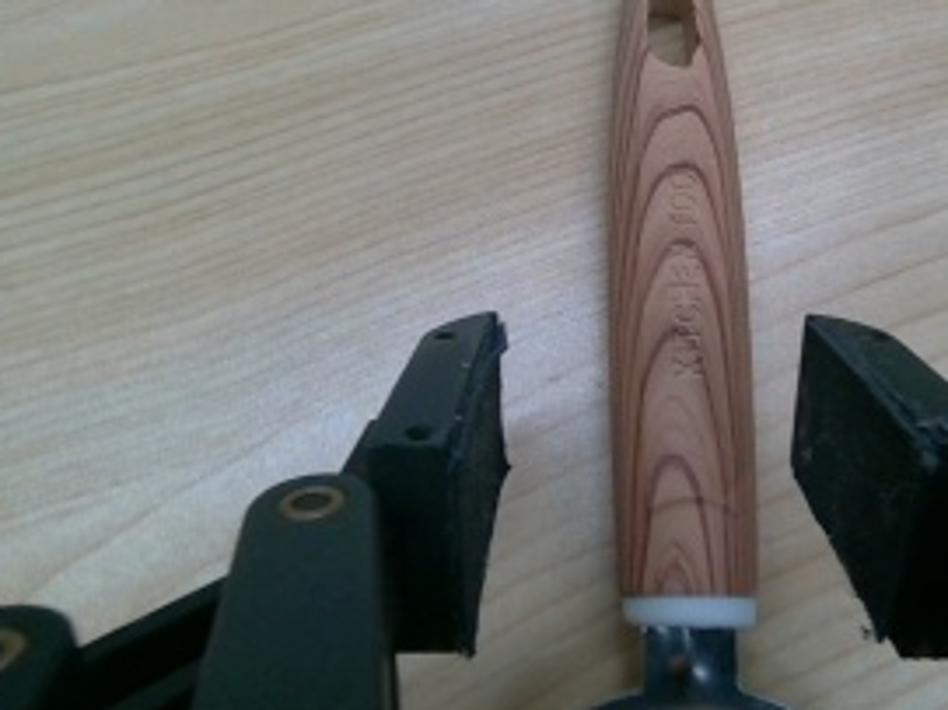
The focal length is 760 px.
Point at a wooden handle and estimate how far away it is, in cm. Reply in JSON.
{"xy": [676, 285], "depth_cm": 12.2}
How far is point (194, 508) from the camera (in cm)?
13.0
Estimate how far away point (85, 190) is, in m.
0.143
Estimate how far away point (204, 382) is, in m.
0.135
